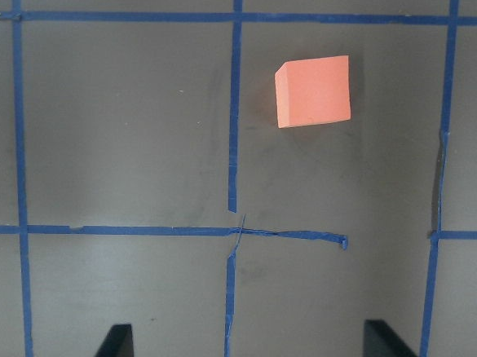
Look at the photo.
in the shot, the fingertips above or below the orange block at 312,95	Below.
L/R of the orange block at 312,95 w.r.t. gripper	Right.
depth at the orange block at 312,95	14.3 inches.
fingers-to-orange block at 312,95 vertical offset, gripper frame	Up 5.2 inches.
